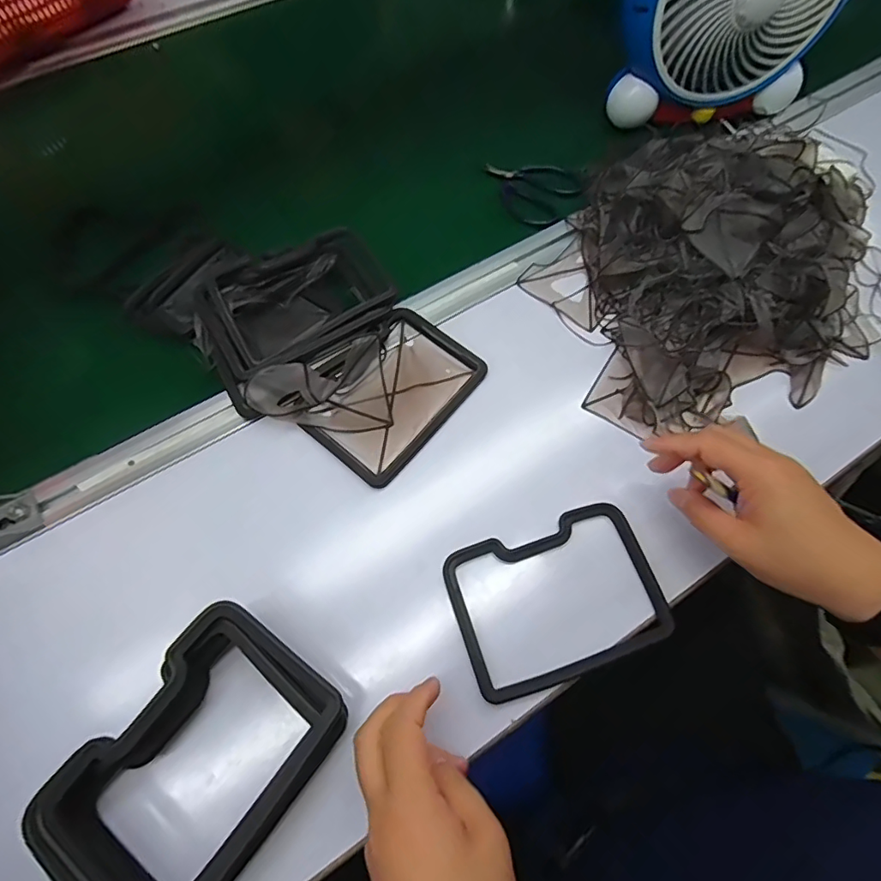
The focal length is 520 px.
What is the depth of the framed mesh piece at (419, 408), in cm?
44.8
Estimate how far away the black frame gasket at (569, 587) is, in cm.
38.4
